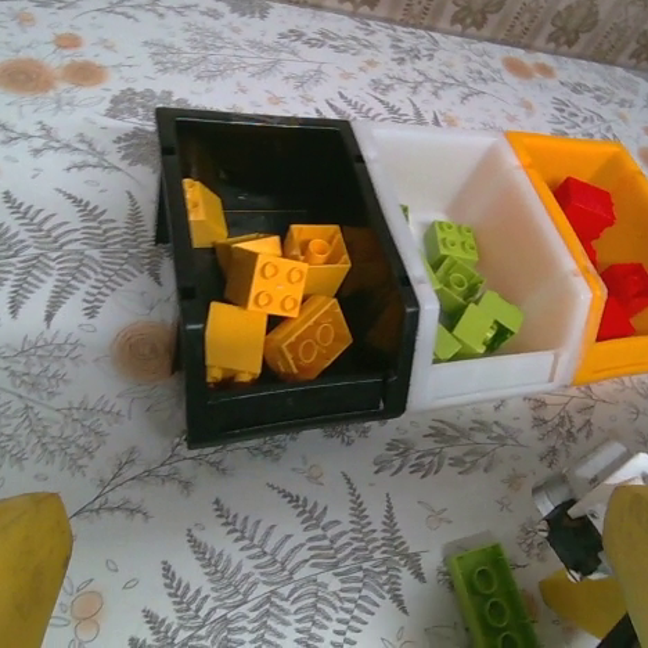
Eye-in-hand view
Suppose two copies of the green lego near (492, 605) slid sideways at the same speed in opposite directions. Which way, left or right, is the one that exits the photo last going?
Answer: left
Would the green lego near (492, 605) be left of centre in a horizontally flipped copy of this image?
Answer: yes
